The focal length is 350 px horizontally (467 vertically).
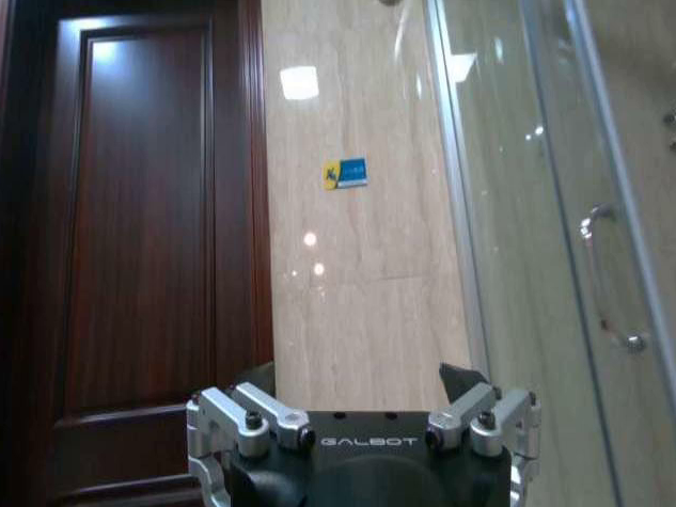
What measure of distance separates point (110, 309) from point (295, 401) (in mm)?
581

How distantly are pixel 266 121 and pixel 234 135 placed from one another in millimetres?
153

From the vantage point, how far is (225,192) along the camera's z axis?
104.7cm

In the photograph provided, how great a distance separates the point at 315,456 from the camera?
118mm

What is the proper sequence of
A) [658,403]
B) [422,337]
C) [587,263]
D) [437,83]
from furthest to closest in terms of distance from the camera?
[437,83] → [422,337] → [587,263] → [658,403]

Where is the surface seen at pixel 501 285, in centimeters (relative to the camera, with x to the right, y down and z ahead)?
(41.2, 6.0, 86.3)

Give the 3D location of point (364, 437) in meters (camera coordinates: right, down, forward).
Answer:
(0.010, 0.050, 0.125)

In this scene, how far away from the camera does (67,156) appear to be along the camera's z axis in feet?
3.494

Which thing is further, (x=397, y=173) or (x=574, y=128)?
(x=397, y=173)

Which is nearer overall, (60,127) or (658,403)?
(658,403)

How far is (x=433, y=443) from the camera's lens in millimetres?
121

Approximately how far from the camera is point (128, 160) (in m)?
1.066

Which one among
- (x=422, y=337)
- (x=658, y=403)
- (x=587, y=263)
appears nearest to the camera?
(x=658, y=403)

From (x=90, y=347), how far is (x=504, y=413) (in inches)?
44.43

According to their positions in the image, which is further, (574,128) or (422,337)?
(422,337)

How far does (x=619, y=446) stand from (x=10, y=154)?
1477 millimetres

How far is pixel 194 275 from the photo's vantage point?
100.0 cm

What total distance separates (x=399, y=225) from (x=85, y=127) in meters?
1.002

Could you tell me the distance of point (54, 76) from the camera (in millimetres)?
1116

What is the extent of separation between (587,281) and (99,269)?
1.168m

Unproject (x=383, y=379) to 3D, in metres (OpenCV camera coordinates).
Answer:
(0.115, 0.234, 0.856)

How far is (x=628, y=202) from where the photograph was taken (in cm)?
44.7

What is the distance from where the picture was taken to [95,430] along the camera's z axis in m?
0.919
